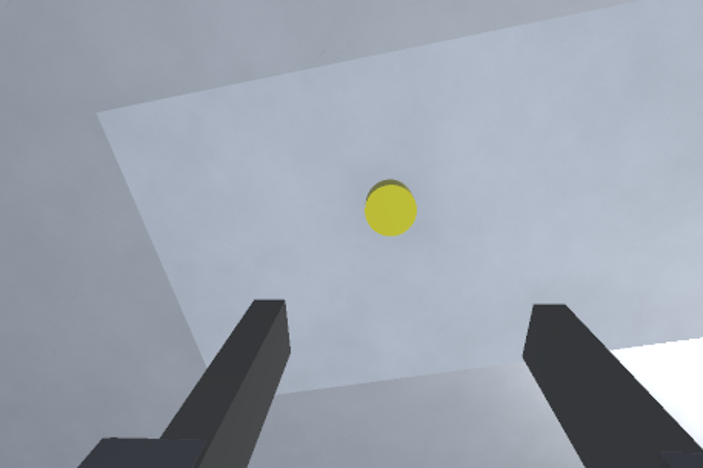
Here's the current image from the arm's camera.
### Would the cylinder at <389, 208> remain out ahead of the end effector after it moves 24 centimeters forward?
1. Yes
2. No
2.

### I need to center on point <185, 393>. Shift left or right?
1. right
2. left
2.

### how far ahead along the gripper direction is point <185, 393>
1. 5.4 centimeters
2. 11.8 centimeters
2.

